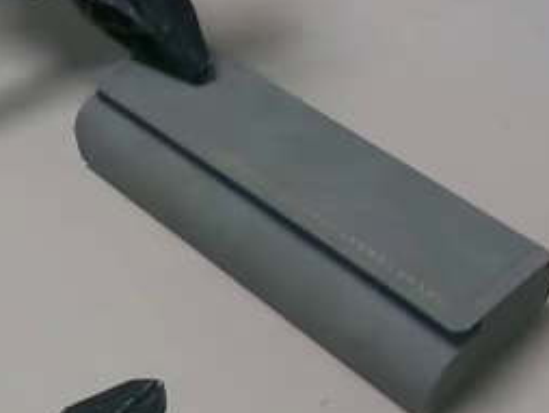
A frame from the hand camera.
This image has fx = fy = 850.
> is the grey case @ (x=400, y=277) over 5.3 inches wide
nope
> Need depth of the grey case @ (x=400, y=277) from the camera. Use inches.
about 8.8 inches
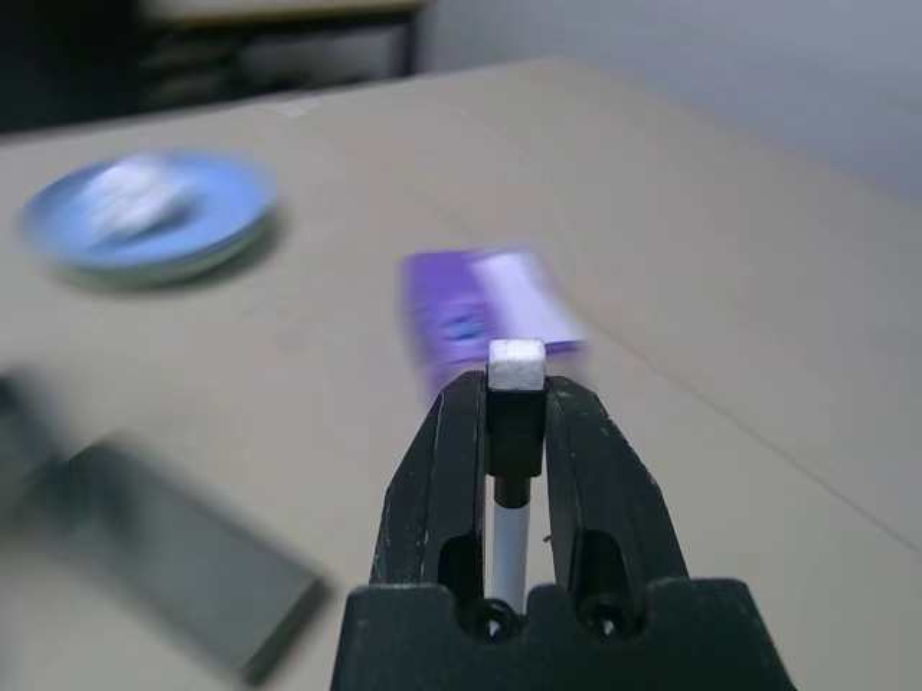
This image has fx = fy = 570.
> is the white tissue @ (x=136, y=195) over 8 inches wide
nope
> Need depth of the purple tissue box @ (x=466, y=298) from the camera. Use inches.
about 15.6 inches
